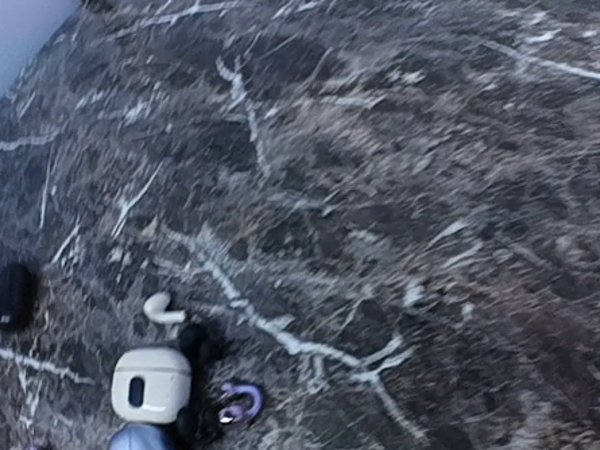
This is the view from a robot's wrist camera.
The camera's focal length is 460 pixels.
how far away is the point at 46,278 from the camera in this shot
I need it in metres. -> The camera is 0.355m from the point at 46,278.
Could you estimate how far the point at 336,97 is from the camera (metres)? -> Roughly 0.330m from the viewpoint.
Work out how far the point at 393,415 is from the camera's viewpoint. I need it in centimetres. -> It's 20.9cm away.
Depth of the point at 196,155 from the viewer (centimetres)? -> Around 35.4cm.
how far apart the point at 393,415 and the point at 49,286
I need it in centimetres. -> About 29.7cm apart.
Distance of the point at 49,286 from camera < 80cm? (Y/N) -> Y
